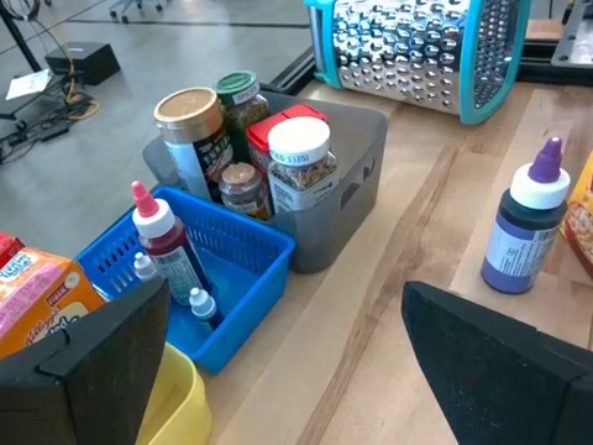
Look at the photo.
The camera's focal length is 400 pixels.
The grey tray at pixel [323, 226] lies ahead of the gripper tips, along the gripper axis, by 194 mm.
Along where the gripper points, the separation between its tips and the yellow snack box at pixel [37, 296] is 90 mm.
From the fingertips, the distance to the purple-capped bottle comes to 197 mm.
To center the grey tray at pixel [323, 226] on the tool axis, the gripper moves 45 mm to the right and 51 mm down.
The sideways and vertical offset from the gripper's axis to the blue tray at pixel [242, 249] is 18 mm to the left and 79 mm down.
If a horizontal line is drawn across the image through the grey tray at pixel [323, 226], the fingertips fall below it.
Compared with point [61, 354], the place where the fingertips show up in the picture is higher.
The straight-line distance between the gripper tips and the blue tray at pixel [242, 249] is 231 mm.
